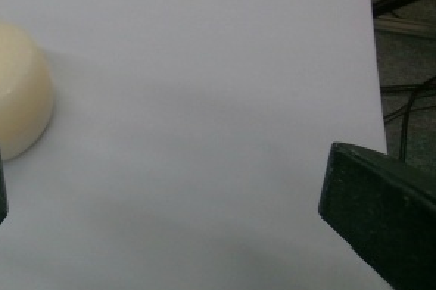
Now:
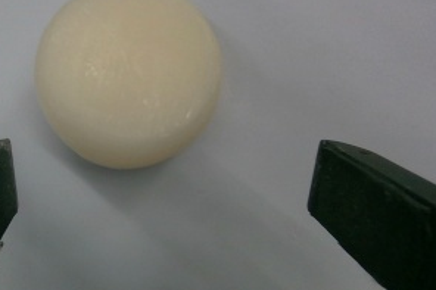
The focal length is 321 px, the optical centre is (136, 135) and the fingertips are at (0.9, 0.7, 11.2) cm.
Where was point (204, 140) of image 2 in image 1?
[60, 128]
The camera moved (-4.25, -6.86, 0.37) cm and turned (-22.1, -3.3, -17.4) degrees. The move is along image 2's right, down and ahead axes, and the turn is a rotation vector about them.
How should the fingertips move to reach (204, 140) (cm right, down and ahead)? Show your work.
In image 1: (60, 128)
Lens distortion: small
With the camera's turn undone = (60, 128) rotated by (22.1, 3.3, 17.4) degrees = (99, -23)
Disparity in y = -23 − 140 = -163 px
Pixels from centre = -23 − 135 = -158 px
Depth = (focal length × move down − pixels from centre × move ahead) ÷ disparity = (321 × (-6.86) − (-158) × 0.37) ÷ (-163) = (-2202.06 − (-58.46)) ÷ (-163) = -2143.6 ÷ (-163) = 13.2 cm
Right of the camera = (x − centre x) × depth ÷ focal length = (204 − 136) × 13.2 ÷ 321 = 2.8 cm
Down from the camera = (y − centre y) × depth ÷ focal length = (140 − 135) × 13.2 ÷ 321 = 0.2 cm
Offset = (right, down, depth) − fingertips = (2.8, 0.2, 13.2) − (0.9, 0.7, 11.2) = (1.9, -0.5, 2.0) cm
Between the fingers? no
